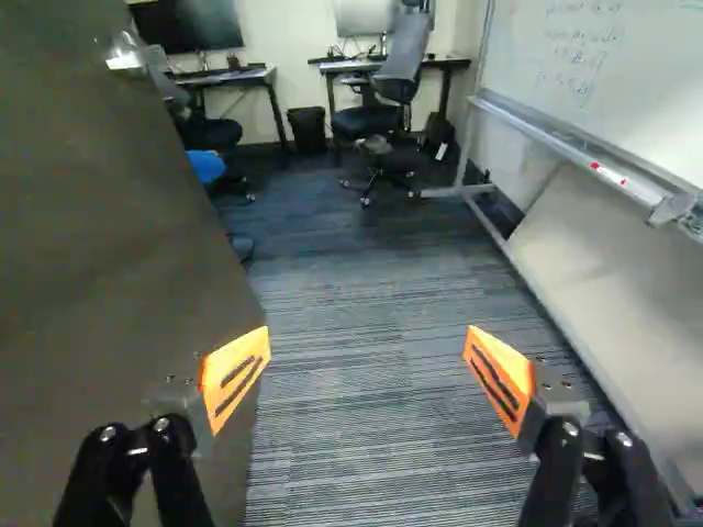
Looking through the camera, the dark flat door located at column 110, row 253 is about forty-four centimetres away.
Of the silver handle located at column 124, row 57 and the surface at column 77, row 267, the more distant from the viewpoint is the silver handle located at column 124, row 57.
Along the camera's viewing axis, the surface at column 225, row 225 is one hundred eighty-eight centimetres out.
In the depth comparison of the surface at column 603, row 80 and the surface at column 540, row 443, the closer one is the surface at column 540, row 443.
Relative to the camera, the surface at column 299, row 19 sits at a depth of two hundred twenty-two centimetres.
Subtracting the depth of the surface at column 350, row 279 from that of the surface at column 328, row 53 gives ninety-four centimetres.
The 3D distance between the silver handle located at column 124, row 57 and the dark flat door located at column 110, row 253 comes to forty centimetres.
